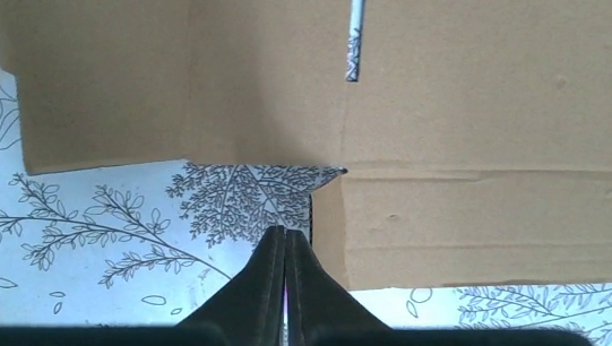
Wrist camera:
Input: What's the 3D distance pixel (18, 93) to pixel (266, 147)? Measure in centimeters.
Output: 8 centimetres.
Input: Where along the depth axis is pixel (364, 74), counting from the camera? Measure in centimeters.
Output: 16 centimetres.
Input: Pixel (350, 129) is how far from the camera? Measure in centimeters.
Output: 17 centimetres.
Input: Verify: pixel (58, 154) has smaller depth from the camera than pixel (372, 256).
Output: Yep.
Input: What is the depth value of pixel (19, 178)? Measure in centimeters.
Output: 16 centimetres.
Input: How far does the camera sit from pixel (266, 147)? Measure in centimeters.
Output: 16 centimetres.
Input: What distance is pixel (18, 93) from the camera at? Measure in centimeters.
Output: 15 centimetres.
